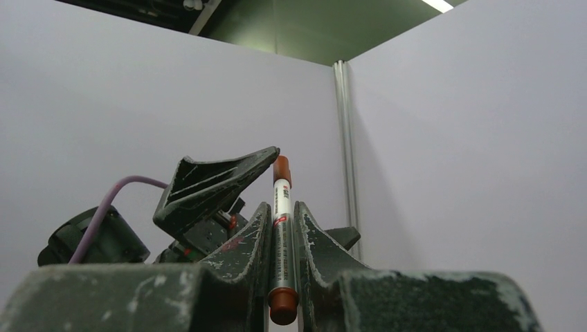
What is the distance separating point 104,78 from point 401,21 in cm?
240.0

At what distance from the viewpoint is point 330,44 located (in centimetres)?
229.5

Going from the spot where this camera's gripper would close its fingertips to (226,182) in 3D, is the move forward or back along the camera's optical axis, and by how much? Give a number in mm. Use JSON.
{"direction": "forward", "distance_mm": 52}

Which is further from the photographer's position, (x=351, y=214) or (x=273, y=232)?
(x=351, y=214)

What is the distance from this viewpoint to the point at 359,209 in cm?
96.0

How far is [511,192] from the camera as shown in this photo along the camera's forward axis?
2.017ft

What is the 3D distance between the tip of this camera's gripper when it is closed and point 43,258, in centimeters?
25.6

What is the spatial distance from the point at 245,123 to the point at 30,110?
455 millimetres

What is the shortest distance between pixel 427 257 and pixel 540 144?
36.3 centimetres

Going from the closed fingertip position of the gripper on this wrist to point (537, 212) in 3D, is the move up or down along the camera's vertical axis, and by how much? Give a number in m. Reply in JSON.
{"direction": "down", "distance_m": 0.067}

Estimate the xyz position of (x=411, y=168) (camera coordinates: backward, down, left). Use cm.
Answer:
(-81.2, 0.1, -32.0)

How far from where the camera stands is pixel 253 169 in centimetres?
19.5

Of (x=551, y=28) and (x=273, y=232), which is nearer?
(x=273, y=232)

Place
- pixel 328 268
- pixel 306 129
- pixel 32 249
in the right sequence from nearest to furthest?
1. pixel 328 268
2. pixel 32 249
3. pixel 306 129

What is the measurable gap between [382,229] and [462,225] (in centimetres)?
23.5

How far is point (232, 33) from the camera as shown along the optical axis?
2553mm

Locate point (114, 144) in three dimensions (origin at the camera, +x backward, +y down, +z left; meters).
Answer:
(-0.642, -0.052, 0.388)

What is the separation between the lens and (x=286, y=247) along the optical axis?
0.12 m

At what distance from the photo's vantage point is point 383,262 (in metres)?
0.88

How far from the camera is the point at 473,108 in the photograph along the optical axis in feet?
2.25

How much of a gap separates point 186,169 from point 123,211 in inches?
18.72

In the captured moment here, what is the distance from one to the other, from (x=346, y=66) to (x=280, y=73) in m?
0.25

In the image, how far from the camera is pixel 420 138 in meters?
0.79

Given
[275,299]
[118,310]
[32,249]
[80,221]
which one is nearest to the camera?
[118,310]

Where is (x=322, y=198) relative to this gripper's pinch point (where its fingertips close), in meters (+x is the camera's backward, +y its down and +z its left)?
(-0.771, 0.074, -0.091)

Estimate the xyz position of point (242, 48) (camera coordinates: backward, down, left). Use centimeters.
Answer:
(-86.3, -34.5, 14.8)
